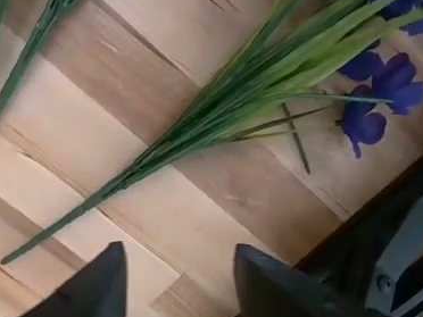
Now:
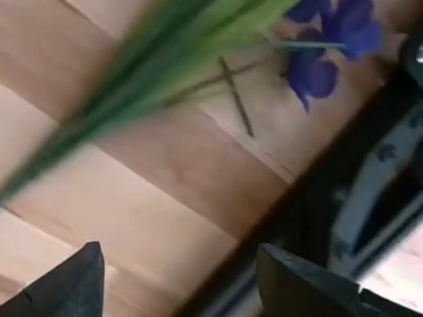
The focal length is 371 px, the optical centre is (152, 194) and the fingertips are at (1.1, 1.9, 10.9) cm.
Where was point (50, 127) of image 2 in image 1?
[141, 149]
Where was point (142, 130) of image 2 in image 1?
[213, 158]
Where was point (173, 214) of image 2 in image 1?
[232, 232]
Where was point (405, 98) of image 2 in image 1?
out of view
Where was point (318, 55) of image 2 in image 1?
[370, 108]
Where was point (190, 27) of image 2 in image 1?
[257, 80]
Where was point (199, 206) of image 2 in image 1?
[256, 228]
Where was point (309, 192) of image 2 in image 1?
[360, 227]
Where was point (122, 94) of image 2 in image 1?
[199, 128]
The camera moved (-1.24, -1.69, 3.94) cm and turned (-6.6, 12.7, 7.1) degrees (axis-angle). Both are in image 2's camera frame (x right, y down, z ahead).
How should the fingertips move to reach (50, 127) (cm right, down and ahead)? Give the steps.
Same point in image 1: (141, 149)
Lens distortion: small
Corrected for the turn = (141, 149) rotated by (6.6, -12.7, -7.1) degrees = (47, 110)
Parallax in y = 110 - 127 = -17 px
Pixels from centre = 110 - 194 = -84 px
Depth = (focal length * move down - pixels from centre * move ahead) / parallax = (371 * (-1.69) - (-84) * 3.94) / (-17) = (-626.99 - (-330.96)) / (-17) = -296.03 / (-17) = 17.4 cm
Right of the camera = (x - centre x) * depth / focal length = (50 - 152) * 17.4 / 371 = -4.8 cm
Down from the camera = (y - centre y) * depth / focal length = (127 - 194) * 17.4 / 371 = -3.1 cm
From the fingertips = (right, down, depth) - fingertips = (-4.8, -3.1, 17.4) - (1.1, 1.9, 10.9) = (-5.9, -5.0, 6.5) cm
Between the fingers? no
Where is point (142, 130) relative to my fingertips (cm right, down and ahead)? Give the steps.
Same point in image 1: (213, 158)
Lens distortion: small
Corrected for the turn = (213, 158) rotated by (6.6, -12.7, -7.1) degrees = (123, 112)
Parallax in x = 123 - 142 = -19 px
Pixels from centre = 123 - 152 = -29 px
Depth = (focal length * move right - pixels from centre * move ahead) / parallax = (371 * (-1.24) - (-29) * 3.94) / (-19) = (-460.04 - (-114.26)) / (-19) = -345.78 / (-19) = 18.2 cm
Right of the camera = (x - centre x) * depth / focal length = (142 - 152) * 18.2 / 371 = -0.5 cm
Down from the camera = (y - centre y) * depth / focal length = (130 - 194) * 18.2 / 371 = -3.1 cm
From the fingertips = (right, down, depth) - fingertips = (-0.5, -3.1, 18.2) - (1.1, 1.9, 10.9) = (-1.6, -5.0, 7.3) cm
Between the fingers? no
